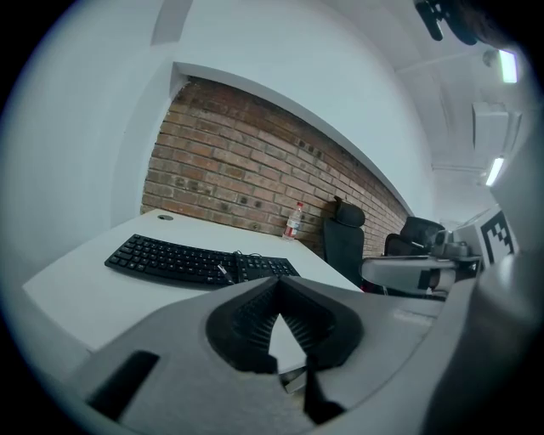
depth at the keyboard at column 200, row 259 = 258 millimeters
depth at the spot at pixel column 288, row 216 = 771 millimeters
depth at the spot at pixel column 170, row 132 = 458 millimeters
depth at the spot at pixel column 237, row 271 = 275 millimeters
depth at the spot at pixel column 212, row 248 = 393 millimeters
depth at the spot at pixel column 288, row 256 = 531 millimeters
